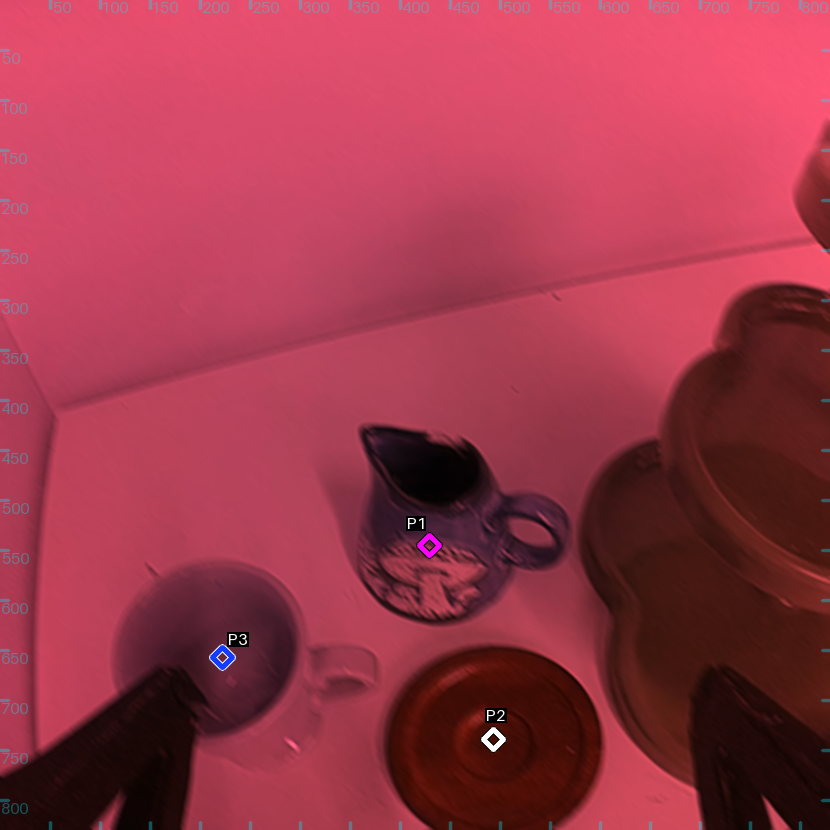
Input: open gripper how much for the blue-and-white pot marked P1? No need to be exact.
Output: approx. 11 centimeters
